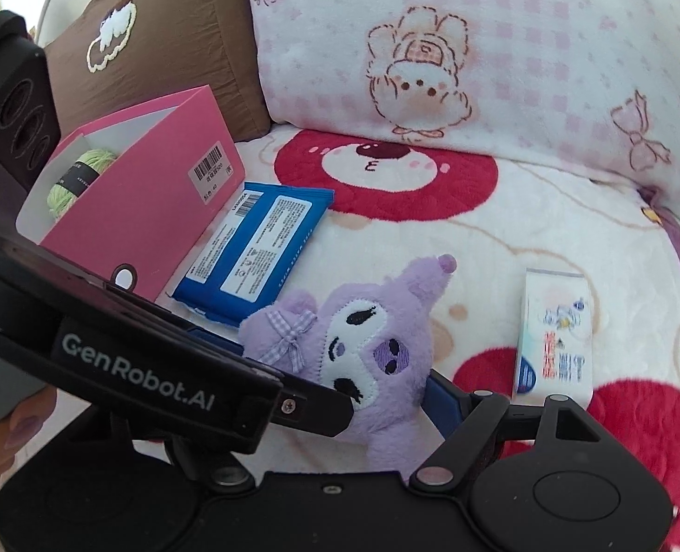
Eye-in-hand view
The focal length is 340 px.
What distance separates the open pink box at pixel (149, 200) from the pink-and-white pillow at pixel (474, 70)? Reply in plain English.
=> The 3D distance between the open pink box at pixel (149, 200) and the pink-and-white pillow at pixel (474, 70) comes to 28.5 cm.
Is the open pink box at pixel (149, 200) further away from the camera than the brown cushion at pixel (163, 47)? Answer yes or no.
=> No.
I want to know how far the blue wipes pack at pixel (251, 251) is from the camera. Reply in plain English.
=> In camera coordinates, the blue wipes pack at pixel (251, 251) has a depth of 23.8 cm.
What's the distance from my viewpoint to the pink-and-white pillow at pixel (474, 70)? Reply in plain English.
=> From the look of it, the pink-and-white pillow at pixel (474, 70) is 24.3 cm from the camera.
